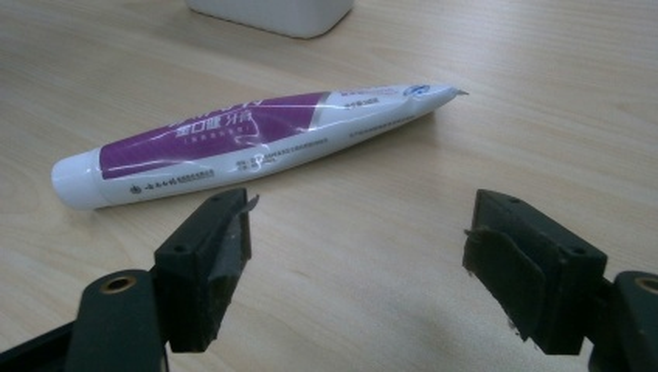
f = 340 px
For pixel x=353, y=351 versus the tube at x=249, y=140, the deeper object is the tube at x=249, y=140.
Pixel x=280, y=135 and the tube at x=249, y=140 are 0.6 inches apart.
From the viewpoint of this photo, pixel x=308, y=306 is 5.4 inches away.
